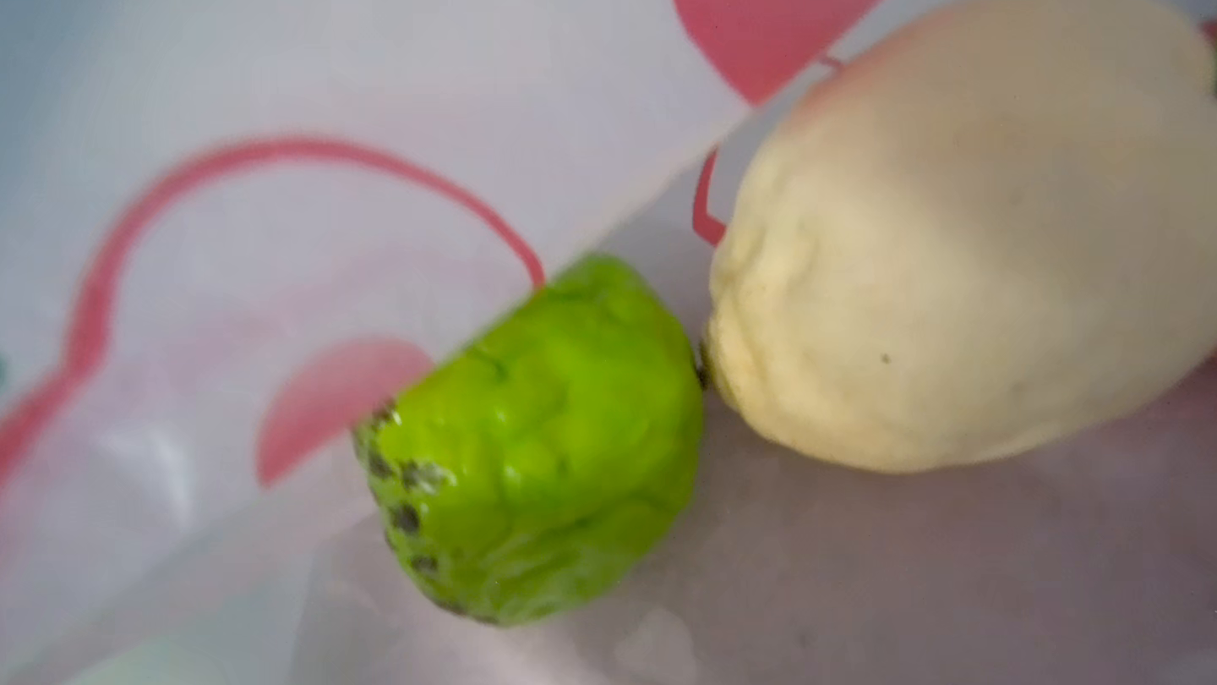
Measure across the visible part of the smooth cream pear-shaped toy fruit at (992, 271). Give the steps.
Actual span: about 6.3 cm
Endpoints: (904, 27), (1054, 441)
Apparent span = sqrt((1054 - 904)^2 + (441 - 27)^2) = 440 px
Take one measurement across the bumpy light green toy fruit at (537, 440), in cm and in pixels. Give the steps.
Actual span: about 5.2 cm
Endpoints: (466, 345), (632, 567)
Apparent span = sqrt((632 - 466)^2 + (567 - 345)^2) = 277 px
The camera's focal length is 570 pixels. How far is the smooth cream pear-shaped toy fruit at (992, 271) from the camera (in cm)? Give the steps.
Distance = focal length * actual span / apparent span = 570 * 6.3 / 440 = 8.2 cm
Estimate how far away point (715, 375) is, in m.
0.12
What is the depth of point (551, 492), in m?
0.09
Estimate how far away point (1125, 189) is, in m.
0.07
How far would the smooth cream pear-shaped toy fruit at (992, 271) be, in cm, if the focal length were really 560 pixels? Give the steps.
Distance = focal length * actual span / apparent span = 560 * 6.3 / 440 = 8.0 cm
